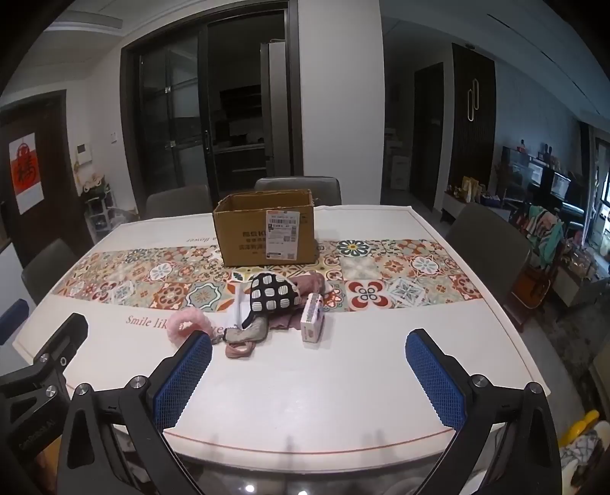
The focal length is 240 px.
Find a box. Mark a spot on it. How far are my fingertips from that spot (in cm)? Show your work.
Where the fingertips would meet: pixel (310, 327), depth ≈ 12.9 cm
Box: pixel (261, 227), depth ≈ 52.2 cm
Forward = object depth − fingertip depth = 52.2 − 12.9 = 39.3 cm
Right of the fingertips ≈ -10.7 cm
Down from the fingertips ≈ -11.5 cm
Distance = √(forward² + right² + down²) = √(39.3² + (-10.7)² + (-11.5)²) = 42.3 cm
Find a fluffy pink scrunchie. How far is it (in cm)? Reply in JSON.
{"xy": [178, 332], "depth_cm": 34.9}
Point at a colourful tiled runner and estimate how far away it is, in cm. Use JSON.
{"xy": [407, 272], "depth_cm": 54.3}
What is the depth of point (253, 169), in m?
3.417
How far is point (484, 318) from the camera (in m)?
0.391
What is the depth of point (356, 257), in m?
0.607
